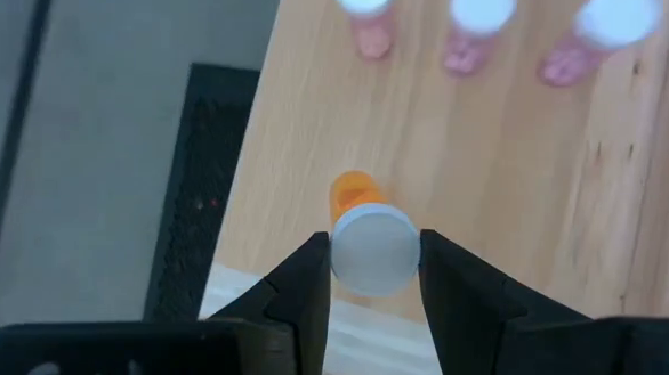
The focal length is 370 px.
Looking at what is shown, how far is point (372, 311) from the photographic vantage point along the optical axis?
0.217 metres

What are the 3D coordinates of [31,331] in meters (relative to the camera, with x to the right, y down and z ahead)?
(-0.030, 0.014, 0.036)

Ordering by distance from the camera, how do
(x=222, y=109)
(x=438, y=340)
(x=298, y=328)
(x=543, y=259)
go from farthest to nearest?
(x=222, y=109) → (x=543, y=259) → (x=438, y=340) → (x=298, y=328)

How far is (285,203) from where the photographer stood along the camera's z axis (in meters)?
0.230

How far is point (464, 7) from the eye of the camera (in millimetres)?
159

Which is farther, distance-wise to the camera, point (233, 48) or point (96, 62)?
point (96, 62)

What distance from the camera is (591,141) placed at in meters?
0.337

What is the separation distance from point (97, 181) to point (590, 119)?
58.83 inches

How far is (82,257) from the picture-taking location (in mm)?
1336

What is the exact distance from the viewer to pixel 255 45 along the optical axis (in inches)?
50.45

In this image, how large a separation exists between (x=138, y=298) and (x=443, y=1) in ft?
4.576

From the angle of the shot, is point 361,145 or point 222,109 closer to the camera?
point 361,145

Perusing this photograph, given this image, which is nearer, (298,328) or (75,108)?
(298,328)

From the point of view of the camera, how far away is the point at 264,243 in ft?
0.756

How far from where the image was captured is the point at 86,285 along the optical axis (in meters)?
1.327

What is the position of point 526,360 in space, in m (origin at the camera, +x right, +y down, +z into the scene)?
(0.028, 0.025, 0.053)

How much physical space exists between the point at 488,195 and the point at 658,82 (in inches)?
10.23

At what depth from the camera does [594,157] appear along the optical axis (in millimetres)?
336

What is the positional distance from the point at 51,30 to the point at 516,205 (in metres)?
1.815

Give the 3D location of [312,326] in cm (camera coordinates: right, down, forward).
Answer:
(-0.4, 2.8, 7.3)

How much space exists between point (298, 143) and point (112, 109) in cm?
140.2

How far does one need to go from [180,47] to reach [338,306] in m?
1.369

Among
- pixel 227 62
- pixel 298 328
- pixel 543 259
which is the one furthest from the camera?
pixel 227 62
